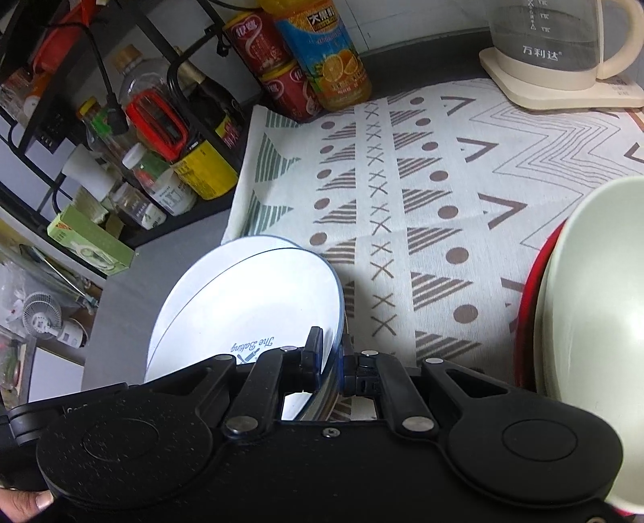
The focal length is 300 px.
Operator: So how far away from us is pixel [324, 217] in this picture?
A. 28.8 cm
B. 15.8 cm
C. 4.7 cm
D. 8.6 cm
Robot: A. 28.8 cm
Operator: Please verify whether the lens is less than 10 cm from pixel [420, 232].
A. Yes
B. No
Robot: B. No
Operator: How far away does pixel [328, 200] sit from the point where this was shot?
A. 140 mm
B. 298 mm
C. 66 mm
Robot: B. 298 mm
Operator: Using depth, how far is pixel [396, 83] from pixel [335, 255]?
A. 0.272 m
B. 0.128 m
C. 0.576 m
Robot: A. 0.272 m
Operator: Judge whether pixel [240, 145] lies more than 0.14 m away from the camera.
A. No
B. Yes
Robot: B. Yes
